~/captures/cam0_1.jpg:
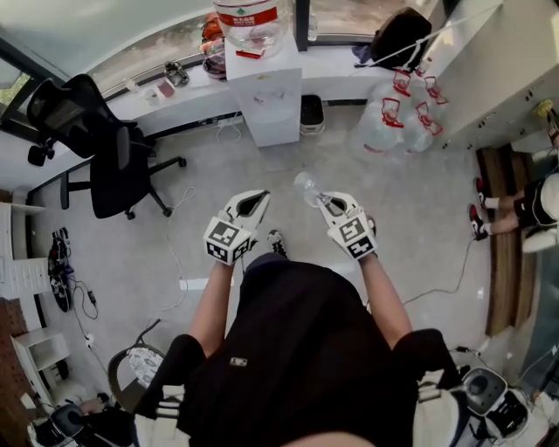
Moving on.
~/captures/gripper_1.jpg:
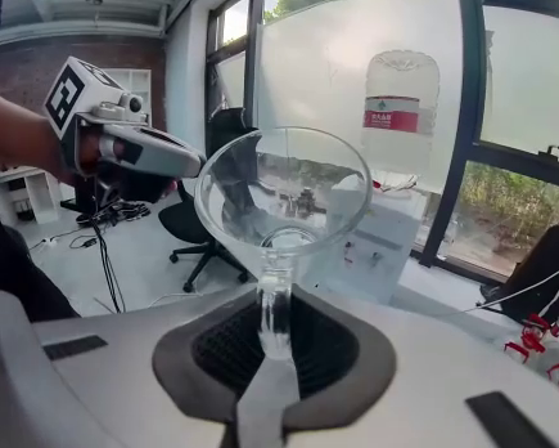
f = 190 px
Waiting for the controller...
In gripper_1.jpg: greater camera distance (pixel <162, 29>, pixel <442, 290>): pixel <162, 29>
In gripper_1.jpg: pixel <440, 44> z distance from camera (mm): 559
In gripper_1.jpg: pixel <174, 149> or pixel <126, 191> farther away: pixel <126, 191>
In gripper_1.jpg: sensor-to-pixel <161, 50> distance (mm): 2083
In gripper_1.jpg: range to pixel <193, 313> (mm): 74
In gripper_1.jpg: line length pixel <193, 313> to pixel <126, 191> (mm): 208
